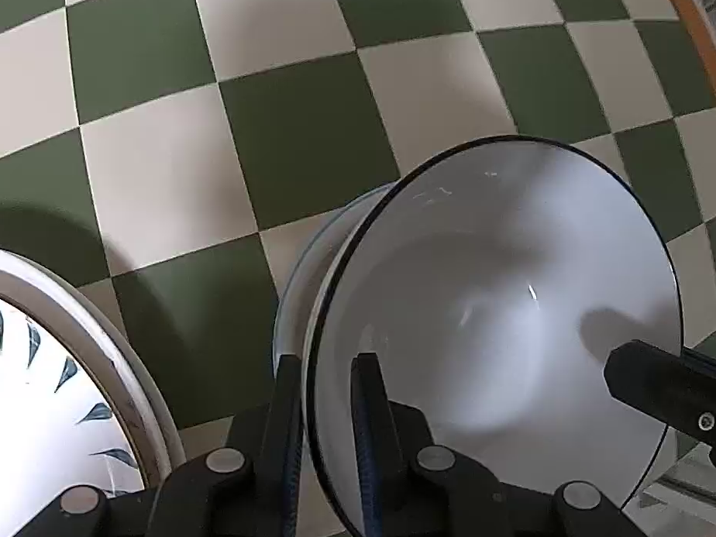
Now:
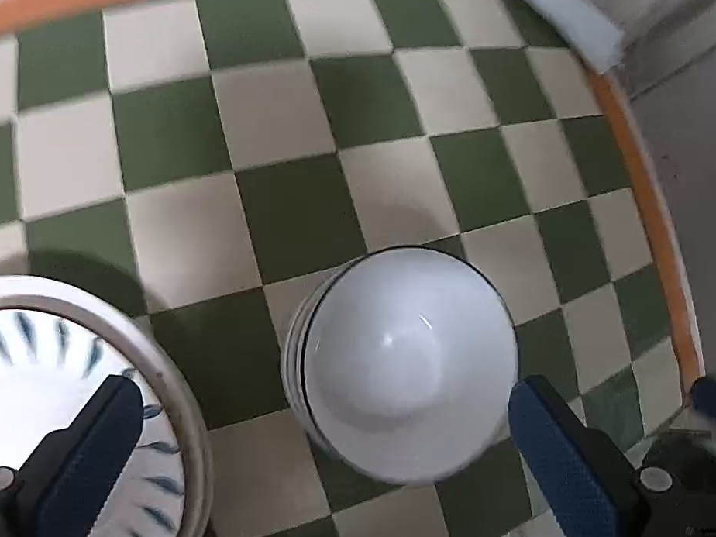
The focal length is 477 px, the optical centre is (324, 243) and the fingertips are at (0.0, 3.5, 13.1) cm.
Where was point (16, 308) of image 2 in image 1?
out of view
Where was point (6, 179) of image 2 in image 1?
out of view
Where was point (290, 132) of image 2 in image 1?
[294, 30]
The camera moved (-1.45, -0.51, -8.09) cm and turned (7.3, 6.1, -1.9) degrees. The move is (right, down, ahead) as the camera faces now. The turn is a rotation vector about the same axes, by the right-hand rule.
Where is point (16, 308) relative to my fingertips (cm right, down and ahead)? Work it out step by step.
Same point in image 1: out of view, so can't triangulate
Estimated depth ≈ 21.0 cm
Right of the camera ≈ -16.1 cm
Down from the camera ≈ 3.4 cm
From the fingertips = (right, down, depth) - fingertips = (-16.1, 3.4, 21.0) - (0.0, 3.5, 13.1) = (-16.1, -0.1, 7.9) cm
Is that point where the fingertips would close? no
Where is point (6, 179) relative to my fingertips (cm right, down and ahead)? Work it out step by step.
Same point in image 1: out of view, so can't triangulate
Estimated depth ≈ 26.2 cm
Right of the camera ≈ -21.0 cm
Down from the camera ≈ -4.2 cm
From the fingertips = (right, down, depth) - fingertips = (-21.0, -4.2, 26.2) - (0.0, 3.5, 13.1) = (-21.0, -7.7, 13.1) cm
Is that point where the fingertips would close? no
